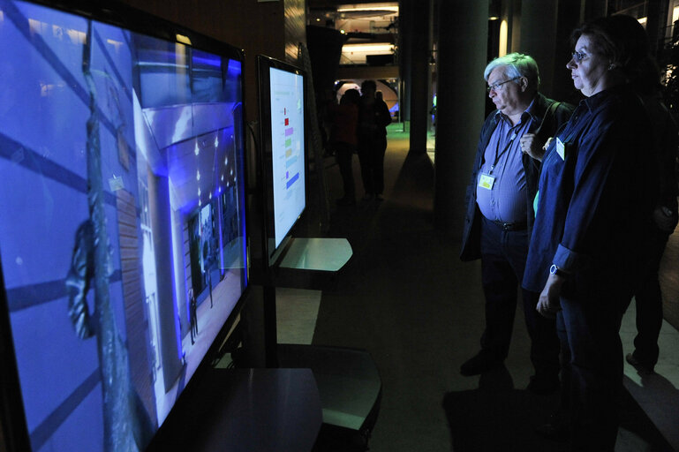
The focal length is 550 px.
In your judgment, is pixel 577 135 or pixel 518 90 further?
pixel 518 90

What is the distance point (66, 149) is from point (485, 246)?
2.45m

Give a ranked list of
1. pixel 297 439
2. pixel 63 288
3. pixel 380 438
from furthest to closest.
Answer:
pixel 380 438 → pixel 297 439 → pixel 63 288

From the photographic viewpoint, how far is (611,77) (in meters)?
1.84

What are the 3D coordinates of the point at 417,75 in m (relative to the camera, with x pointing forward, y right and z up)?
(14.22, 2.01, 3.90)

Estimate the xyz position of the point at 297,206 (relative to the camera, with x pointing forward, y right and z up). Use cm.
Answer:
(231, -18, 8)

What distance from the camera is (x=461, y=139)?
18.4 feet

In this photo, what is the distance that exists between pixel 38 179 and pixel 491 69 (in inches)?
93.0

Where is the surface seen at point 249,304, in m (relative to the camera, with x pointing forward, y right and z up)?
(2.13, -0.35, -0.30)

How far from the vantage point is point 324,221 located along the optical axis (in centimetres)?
536

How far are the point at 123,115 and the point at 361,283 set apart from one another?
374cm

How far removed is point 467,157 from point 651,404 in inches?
134

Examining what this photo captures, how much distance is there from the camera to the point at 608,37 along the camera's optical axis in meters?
1.81

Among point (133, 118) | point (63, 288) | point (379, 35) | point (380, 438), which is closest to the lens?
point (63, 288)

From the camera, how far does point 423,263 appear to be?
4.90m

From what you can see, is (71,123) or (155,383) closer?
(71,123)

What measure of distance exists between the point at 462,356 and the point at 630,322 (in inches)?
49.6

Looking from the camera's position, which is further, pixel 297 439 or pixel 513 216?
pixel 513 216

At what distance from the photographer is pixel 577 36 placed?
1.98m

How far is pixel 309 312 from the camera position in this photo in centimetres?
386

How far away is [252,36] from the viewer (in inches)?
145

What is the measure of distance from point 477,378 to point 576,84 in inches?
63.9

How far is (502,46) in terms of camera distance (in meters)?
16.9
